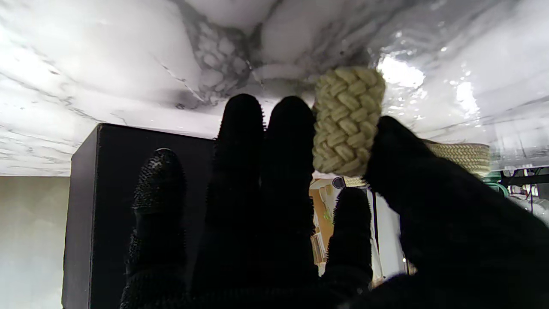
The z-distance from the camera to the spot at x=333, y=113 is 8.8 centimetres.
The image puts the spot at x=348, y=105 at a depth of 8.6 centimetres.
The spot at x=104, y=39 has a depth from the camera of 7.0 centimetres.
The estimated depth of the spot at x=100, y=34 from the camera is 6.8 centimetres.
The spot at x=385, y=243 lies at roughly 171.1 centimetres from the camera.
The depth at the spot at x=144, y=229 is 9.8 centimetres.
In camera coordinates, the spot at x=435, y=53 has a depth of 8.5 centimetres.
